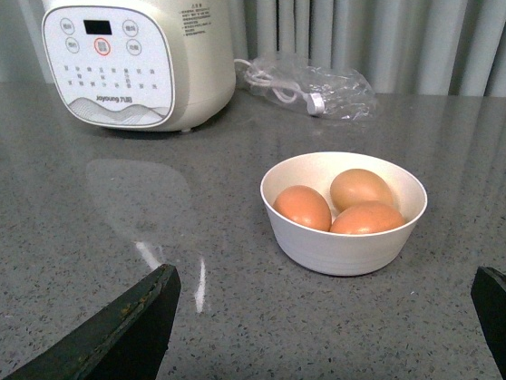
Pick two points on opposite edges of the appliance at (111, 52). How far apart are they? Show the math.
Physical size ≈ 22.2 cm
Endpoints: (46, 52), (231, 52)
Apparent size = 231 − 46 = 185 px
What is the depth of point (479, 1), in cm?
60.1
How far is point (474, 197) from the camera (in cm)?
34.7
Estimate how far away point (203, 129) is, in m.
0.499
